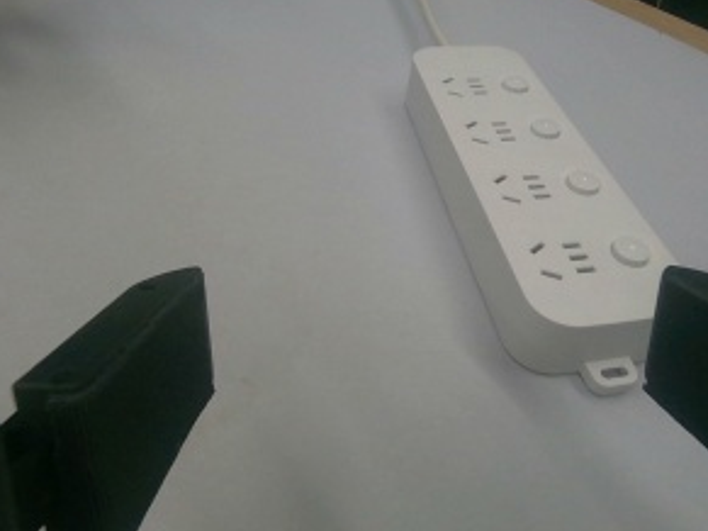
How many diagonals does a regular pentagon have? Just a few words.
Five diagonals
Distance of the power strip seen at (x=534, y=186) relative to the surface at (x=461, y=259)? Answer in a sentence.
distance from the surface at (x=461, y=259) to the power strip seen at (x=534, y=186) is roughly 45 millimeters
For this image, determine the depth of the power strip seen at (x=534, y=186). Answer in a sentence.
The range from the camera to the power strip seen at (x=534, y=186) is 224 millimeters.
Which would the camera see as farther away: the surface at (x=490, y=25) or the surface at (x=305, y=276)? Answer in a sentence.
When the surface at (x=490, y=25) and the surface at (x=305, y=276) are compared by camera distance, the farther is the surface at (x=490, y=25).
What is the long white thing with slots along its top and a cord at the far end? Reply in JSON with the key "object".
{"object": "power strip"}
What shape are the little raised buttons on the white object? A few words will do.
Round
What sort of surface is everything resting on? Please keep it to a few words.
A plain, pale flat surface
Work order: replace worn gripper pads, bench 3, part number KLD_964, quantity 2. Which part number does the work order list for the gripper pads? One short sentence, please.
The part number listed is KLD_964.
